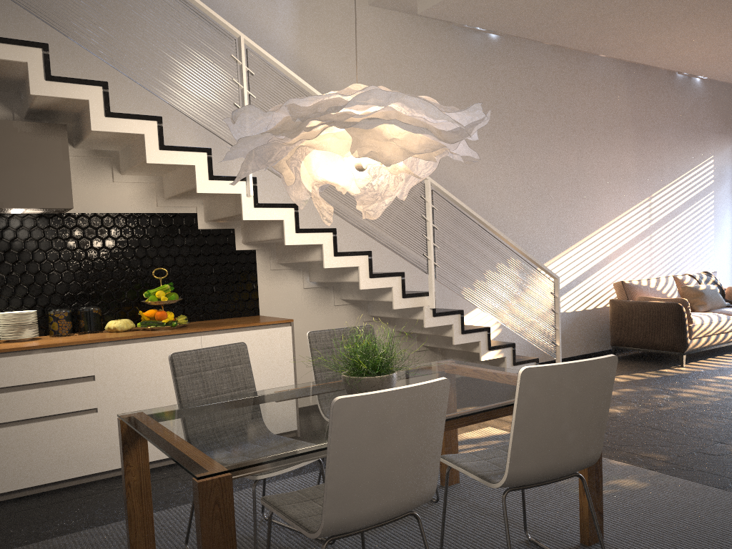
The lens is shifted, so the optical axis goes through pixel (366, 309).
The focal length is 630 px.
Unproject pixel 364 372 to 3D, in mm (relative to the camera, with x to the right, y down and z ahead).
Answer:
(-4, 258, 2602)

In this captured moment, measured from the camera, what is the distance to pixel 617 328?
7274mm

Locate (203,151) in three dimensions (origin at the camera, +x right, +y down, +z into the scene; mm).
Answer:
(-1010, -978, 3932)

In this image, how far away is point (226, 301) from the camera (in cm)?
499

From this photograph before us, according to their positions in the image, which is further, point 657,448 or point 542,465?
point 657,448

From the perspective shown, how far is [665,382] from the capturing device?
6.02 metres

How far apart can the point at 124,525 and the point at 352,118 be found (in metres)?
2.34

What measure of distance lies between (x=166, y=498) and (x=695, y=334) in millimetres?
5706

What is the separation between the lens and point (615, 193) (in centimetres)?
769

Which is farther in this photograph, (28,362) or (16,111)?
(16,111)

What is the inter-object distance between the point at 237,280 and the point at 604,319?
15.5 feet

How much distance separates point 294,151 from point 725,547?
243 cm

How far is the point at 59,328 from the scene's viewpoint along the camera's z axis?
4.16 metres

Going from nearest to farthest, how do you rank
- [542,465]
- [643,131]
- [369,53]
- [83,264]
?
[542,465]
[83,264]
[369,53]
[643,131]

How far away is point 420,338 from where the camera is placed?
239 inches

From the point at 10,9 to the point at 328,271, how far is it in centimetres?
277

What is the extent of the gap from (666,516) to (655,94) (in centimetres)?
665

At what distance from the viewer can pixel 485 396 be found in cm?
260

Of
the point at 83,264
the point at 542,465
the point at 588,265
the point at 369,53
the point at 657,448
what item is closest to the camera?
the point at 542,465

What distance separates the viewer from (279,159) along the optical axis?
2.77 metres

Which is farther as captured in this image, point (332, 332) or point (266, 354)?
point (266, 354)

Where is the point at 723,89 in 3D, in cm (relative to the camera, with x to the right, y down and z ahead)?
(505, -310, 894)

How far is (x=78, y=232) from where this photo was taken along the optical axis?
14.3ft
